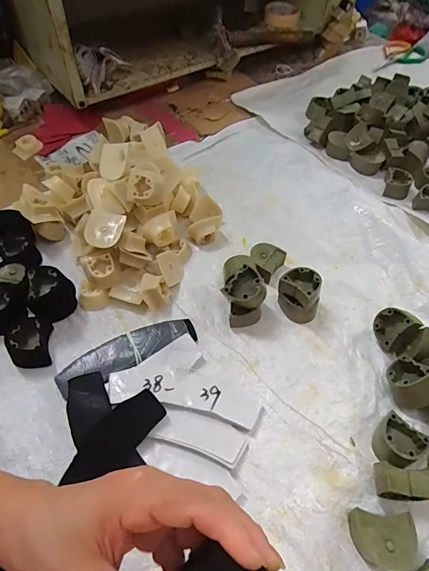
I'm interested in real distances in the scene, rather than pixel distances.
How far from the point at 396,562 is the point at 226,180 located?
539 millimetres

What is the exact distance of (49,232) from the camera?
52.2cm

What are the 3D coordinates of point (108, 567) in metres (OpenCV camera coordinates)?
(-0.053, 0.142, 0.190)

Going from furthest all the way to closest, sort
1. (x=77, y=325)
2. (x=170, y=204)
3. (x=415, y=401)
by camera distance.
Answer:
(x=170, y=204) → (x=77, y=325) → (x=415, y=401)

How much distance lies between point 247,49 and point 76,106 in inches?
15.19

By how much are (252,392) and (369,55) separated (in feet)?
2.923

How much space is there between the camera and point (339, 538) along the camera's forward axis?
326mm

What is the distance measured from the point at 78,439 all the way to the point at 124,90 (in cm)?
62.1

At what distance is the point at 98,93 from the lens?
68.6 cm

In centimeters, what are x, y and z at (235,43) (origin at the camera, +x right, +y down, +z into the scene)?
(4.4, -49.3, 79.0)

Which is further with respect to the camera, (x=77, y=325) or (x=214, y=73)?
(x=214, y=73)

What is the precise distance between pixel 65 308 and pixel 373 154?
0.546 meters

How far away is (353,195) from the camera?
586mm

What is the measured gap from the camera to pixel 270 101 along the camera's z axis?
79.3cm

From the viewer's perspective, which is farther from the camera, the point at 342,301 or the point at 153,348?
the point at 342,301

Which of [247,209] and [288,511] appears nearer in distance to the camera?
[288,511]

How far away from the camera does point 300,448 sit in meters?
0.376

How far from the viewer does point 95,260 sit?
0.469 metres

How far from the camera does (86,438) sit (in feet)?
1.168

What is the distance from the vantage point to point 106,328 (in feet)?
1.494

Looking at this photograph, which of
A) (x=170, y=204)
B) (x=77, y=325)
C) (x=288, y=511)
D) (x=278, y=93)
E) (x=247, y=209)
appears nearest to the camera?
(x=288, y=511)

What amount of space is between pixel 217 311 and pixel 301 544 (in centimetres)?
25.7

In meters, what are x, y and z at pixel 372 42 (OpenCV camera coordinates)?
(0.402, -0.616, 0.973)
